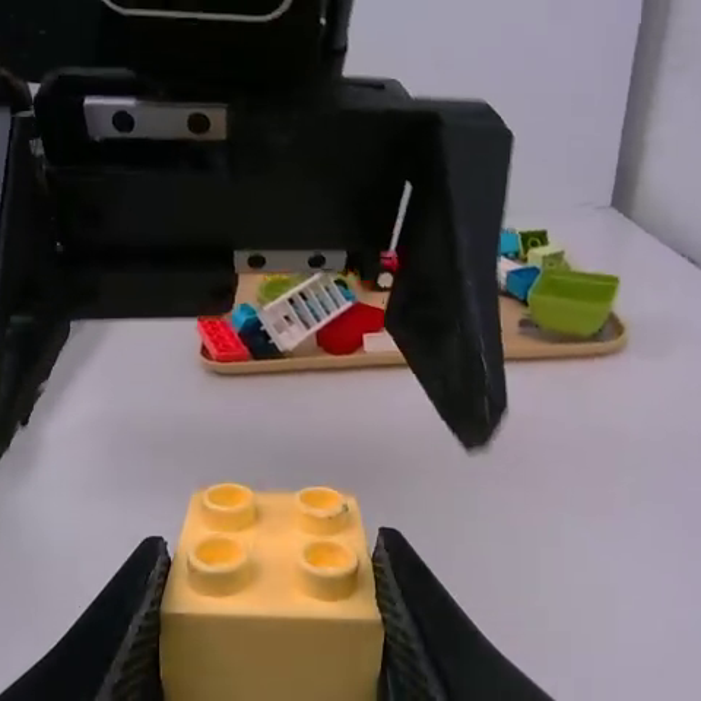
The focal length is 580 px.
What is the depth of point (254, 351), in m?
0.52
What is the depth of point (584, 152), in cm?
75.2
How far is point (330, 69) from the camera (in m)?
0.15
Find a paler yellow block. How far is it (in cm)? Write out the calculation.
Position in the image: (272, 619)
Edge pixels: (165, 592), (373, 592)
Size in pixels = 373 - 165 = 208 px
True size ~ 2.9 cm
Distance = focal length * true size / size in pixels = 580 * 2.9 / 208 = 8.1 cm
